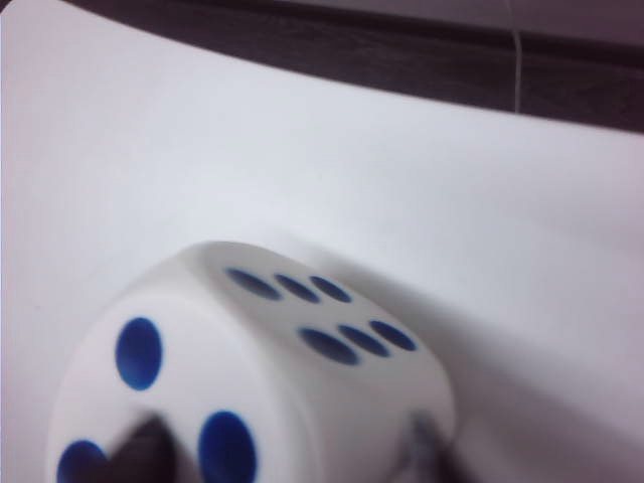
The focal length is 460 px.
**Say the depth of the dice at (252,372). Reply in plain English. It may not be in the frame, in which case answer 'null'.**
Estimated at 8.8 cm.

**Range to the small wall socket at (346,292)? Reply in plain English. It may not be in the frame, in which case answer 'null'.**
null

